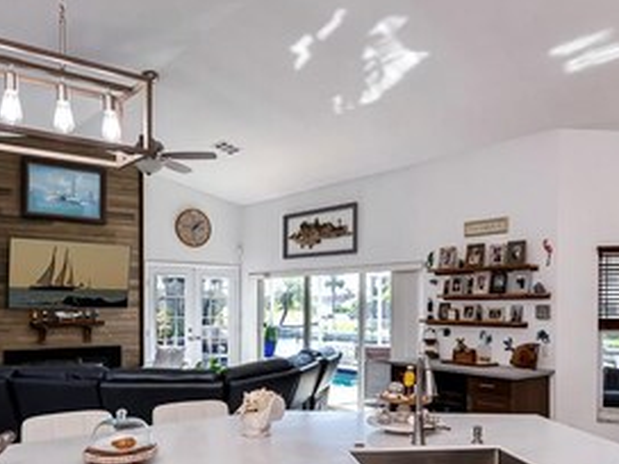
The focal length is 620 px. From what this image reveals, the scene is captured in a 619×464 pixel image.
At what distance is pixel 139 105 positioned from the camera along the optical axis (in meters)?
6.56

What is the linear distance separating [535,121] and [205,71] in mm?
2887

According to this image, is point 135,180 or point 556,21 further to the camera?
point 135,180

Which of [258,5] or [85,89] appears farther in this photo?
[258,5]

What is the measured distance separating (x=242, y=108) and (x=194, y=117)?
700mm

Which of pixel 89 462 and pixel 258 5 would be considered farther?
pixel 258 5

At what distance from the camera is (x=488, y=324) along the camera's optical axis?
580cm

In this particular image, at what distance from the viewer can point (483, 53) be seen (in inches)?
182

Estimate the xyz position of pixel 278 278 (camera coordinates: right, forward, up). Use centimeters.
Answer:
(-44, 875, -70)

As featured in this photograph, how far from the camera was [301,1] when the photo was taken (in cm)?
444

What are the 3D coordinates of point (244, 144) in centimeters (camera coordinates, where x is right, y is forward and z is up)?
(-74, 713, 94)

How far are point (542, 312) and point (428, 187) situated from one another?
187 cm

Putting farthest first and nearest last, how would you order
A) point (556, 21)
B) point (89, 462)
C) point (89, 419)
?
point (556, 21), point (89, 419), point (89, 462)

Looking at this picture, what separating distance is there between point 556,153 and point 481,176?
2.64ft

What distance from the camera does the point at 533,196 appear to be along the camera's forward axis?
5.62 metres

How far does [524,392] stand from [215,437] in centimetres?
346

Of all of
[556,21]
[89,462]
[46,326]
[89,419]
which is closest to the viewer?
[89,462]

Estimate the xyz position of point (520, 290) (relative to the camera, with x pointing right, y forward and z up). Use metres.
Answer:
(1.86, 5.57, -0.55)

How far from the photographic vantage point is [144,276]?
327 inches

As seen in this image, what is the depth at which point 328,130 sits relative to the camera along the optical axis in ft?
21.0

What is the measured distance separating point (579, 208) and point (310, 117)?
2557 millimetres

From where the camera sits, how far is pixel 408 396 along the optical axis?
257 centimetres

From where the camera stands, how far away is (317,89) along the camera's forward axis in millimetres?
5619
